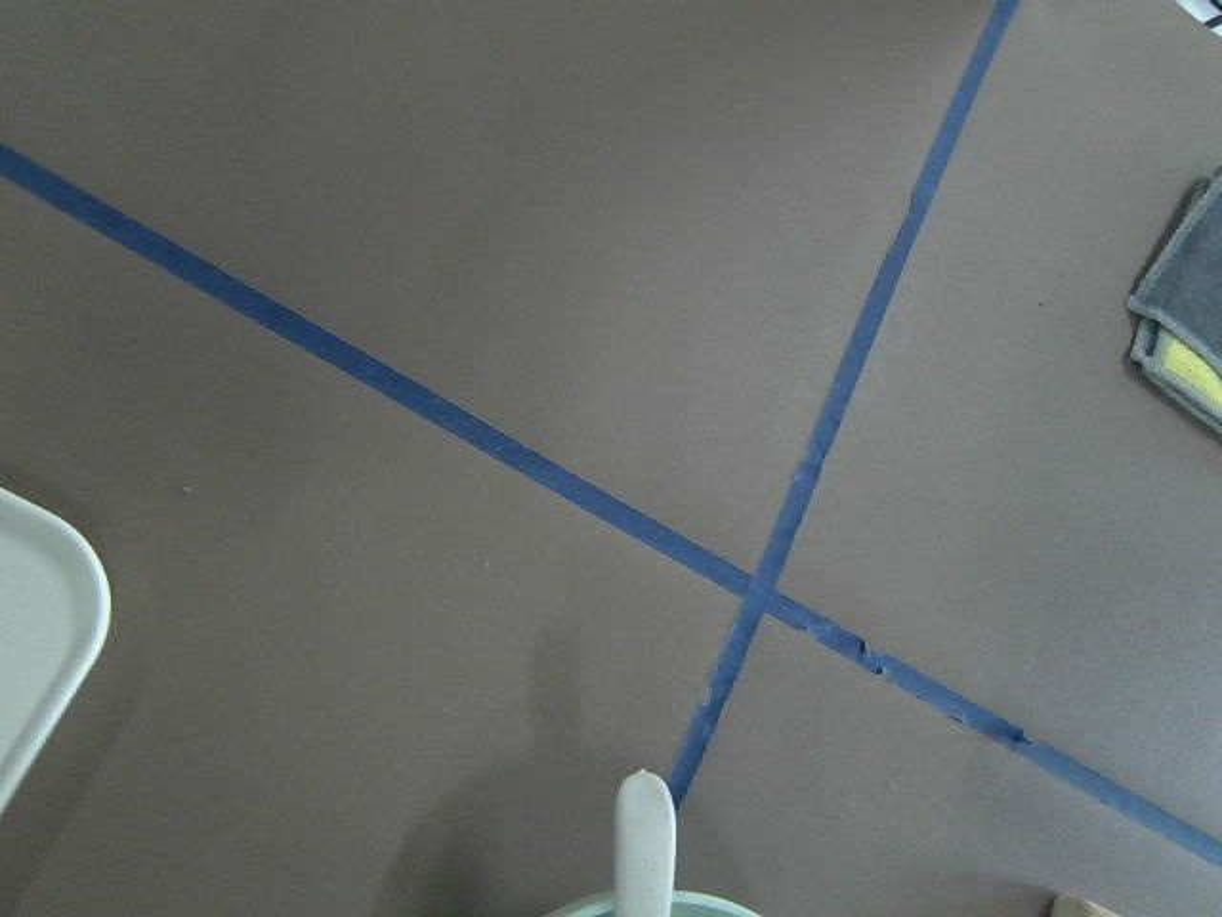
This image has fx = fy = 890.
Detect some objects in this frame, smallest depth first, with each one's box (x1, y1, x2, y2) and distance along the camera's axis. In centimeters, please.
white handled utensil: [615, 770, 676, 917]; 24.8 cm
white tray: [0, 489, 111, 812]; 27.4 cm

